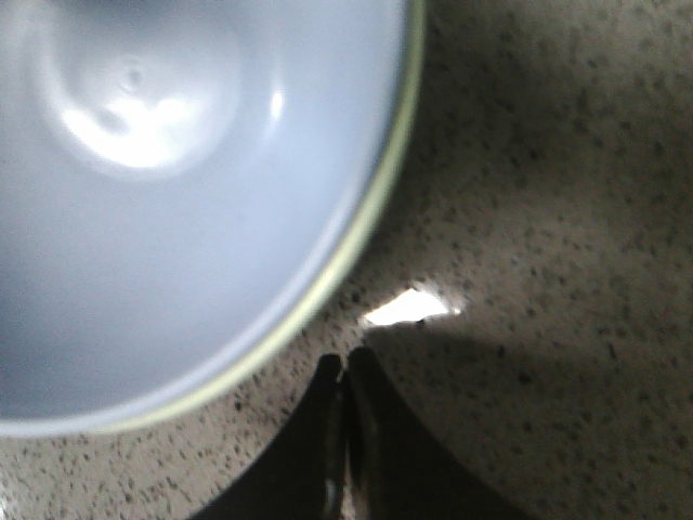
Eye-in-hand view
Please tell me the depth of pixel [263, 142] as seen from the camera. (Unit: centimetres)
13.7
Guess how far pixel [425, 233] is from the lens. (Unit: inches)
5.1
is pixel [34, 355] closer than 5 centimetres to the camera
no
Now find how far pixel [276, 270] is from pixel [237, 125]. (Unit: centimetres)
6.4
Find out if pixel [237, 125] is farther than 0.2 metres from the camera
no
